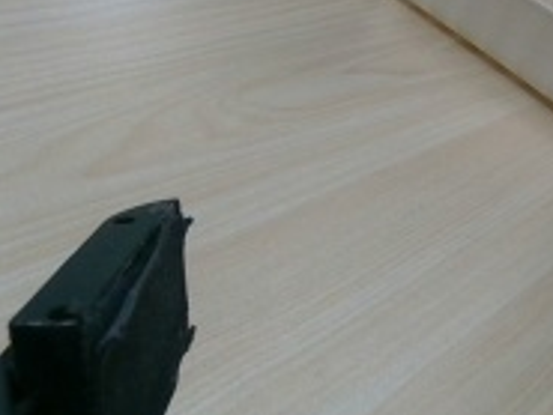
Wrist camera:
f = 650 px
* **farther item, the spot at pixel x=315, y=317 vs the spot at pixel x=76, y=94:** The spot at pixel x=76, y=94.
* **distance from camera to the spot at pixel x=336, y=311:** 22.2 cm.
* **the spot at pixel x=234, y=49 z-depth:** 34.3 cm.
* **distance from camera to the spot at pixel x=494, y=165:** 30.8 cm.
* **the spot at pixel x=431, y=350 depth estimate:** 21.6 cm.
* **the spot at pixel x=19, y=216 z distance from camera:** 22.9 cm.
